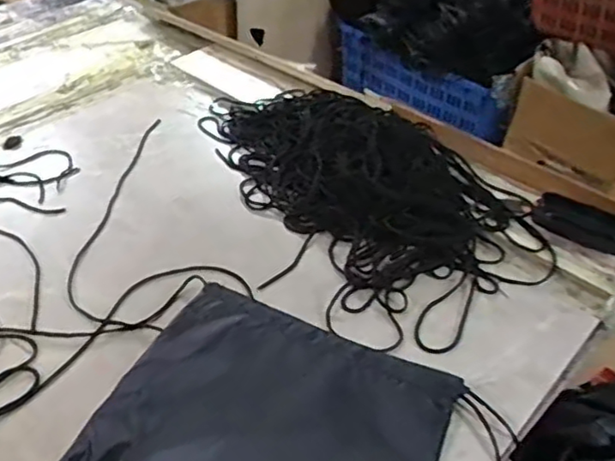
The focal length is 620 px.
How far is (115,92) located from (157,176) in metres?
0.23

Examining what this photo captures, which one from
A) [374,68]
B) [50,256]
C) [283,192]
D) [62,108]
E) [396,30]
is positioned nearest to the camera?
[50,256]

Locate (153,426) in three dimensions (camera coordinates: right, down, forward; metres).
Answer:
(-0.130, 0.165, 0.518)

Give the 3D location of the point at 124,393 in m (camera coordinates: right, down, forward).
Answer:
(-0.158, 0.141, 0.532)

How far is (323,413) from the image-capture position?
1.836 ft

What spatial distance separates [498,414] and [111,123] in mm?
658

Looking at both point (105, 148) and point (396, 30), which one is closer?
point (105, 148)

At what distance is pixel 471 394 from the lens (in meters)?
0.57

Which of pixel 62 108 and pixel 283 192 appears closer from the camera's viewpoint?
pixel 283 192

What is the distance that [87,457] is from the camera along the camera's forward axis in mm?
485

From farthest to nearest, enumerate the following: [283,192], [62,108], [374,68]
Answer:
1. [374,68]
2. [62,108]
3. [283,192]

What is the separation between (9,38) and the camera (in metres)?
1.09

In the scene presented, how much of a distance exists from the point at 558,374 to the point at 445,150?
345mm

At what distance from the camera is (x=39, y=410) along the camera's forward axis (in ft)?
1.82

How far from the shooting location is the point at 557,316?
0.66 meters

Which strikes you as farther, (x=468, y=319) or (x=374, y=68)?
(x=374, y=68)

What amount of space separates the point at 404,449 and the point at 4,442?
0.34 m

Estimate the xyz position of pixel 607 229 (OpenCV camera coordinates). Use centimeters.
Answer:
(33.9, -0.1, 71.7)

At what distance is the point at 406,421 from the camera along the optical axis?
551 mm

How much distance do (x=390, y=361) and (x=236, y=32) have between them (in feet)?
5.14

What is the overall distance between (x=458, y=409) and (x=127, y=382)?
0.30 m

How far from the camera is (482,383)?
58.4cm

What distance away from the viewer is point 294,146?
835mm
